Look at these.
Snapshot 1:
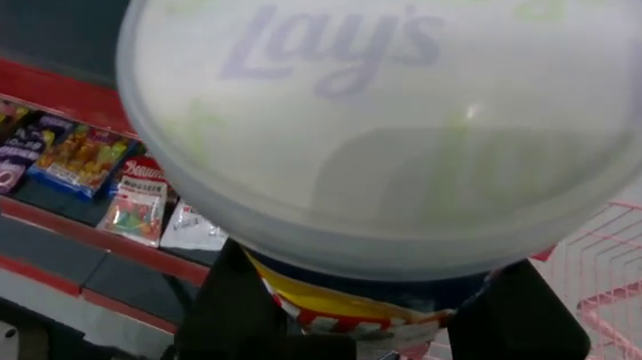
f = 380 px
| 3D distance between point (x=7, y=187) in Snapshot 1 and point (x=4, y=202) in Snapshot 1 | 1.3 inches |
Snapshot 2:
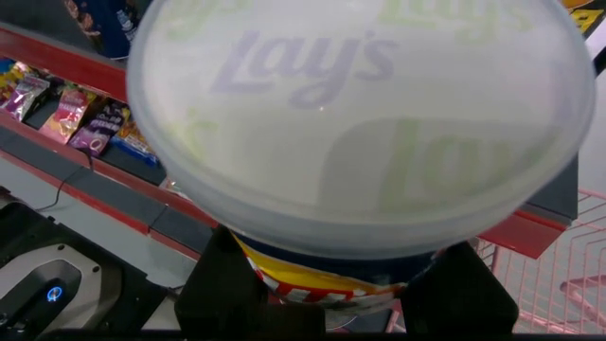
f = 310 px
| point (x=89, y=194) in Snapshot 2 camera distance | 48.5 inches |
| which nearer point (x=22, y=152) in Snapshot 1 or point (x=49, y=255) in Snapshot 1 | point (x=22, y=152) in Snapshot 1 |
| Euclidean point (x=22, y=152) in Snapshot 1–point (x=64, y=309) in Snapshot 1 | 20.8 inches |
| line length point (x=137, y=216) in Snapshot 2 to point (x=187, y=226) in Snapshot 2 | 8.0 inches |
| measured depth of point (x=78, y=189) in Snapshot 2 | 49.1 inches |
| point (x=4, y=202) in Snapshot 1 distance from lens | 30.0 inches |
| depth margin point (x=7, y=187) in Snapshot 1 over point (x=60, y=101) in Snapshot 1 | 16.0 inches |
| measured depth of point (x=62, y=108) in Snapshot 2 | 34.7 inches |
